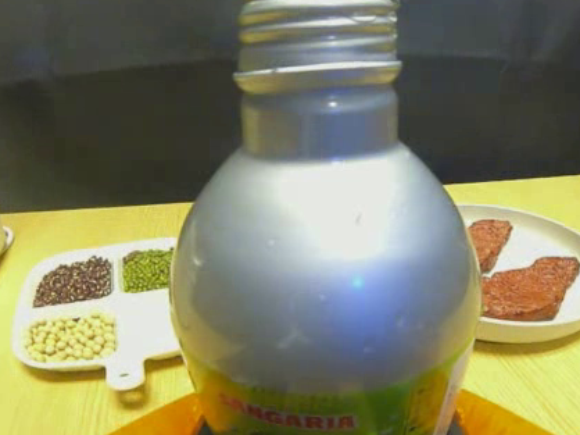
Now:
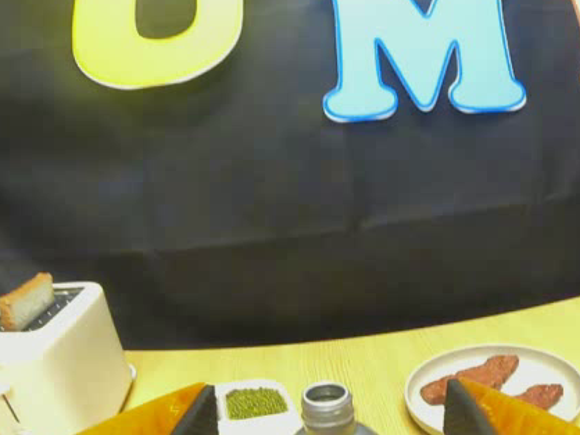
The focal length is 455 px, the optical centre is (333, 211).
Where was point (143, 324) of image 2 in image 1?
[31, 176]
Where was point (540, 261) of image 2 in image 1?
[511, 135]
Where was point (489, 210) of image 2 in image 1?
[460, 65]
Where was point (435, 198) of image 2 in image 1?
[401, 40]
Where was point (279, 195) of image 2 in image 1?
[213, 16]
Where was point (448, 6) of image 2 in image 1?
out of view
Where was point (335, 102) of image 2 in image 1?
out of view
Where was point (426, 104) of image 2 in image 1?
out of view
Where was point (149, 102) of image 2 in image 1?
out of view
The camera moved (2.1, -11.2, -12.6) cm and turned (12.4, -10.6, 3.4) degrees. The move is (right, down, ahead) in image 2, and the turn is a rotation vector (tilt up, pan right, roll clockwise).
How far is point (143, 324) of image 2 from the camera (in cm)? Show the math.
Same point in image 1: (31, 176)
Lens distortion: too large to triangulate
Depth ≈ 64.4 cm
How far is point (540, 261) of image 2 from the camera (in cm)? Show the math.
Same point in image 1: (511, 135)
Lens distortion: too large to triangulate
Depth ≈ 71.1 cm
